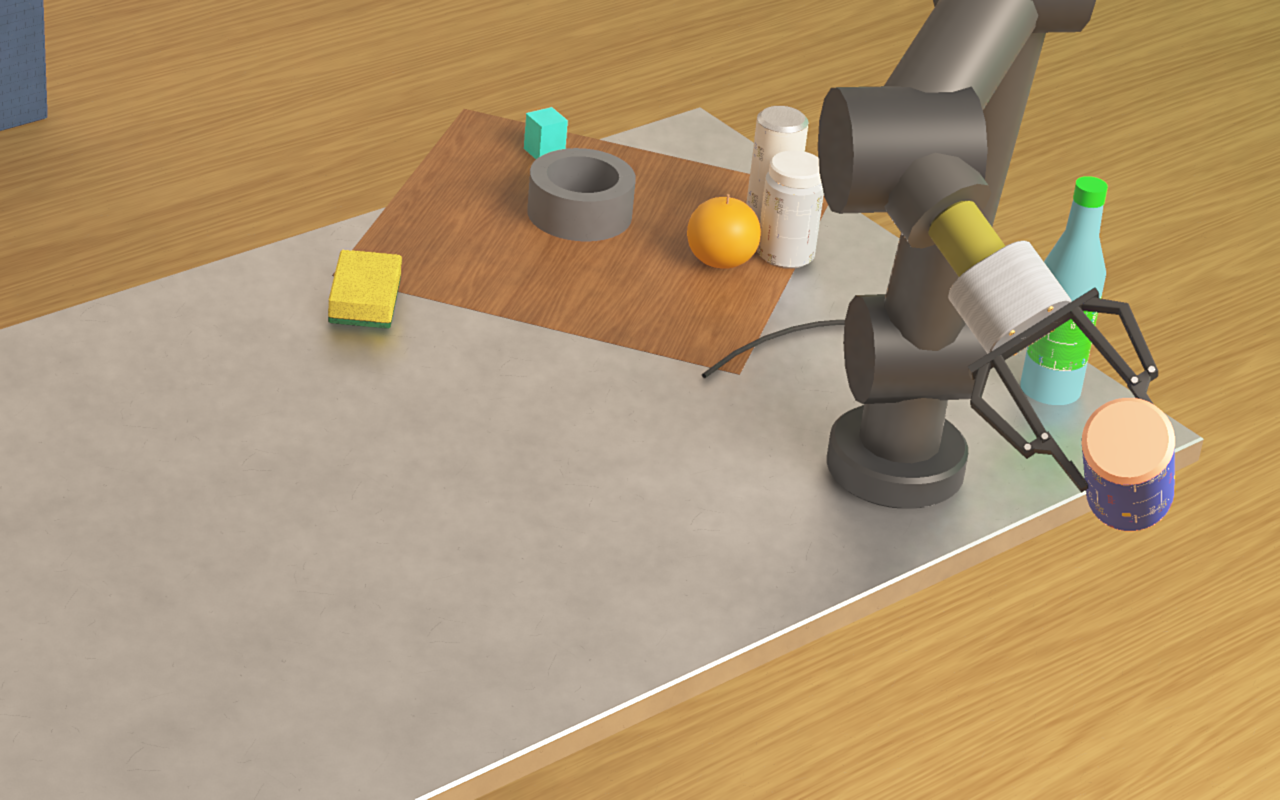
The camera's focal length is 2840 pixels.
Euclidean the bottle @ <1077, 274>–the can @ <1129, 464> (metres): 0.68
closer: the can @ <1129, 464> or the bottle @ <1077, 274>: can
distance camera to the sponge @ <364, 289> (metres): 2.78
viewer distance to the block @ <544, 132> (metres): 3.05
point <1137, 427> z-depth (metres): 2.04
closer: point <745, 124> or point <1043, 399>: point <1043, 399>
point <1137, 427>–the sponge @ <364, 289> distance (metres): 0.97
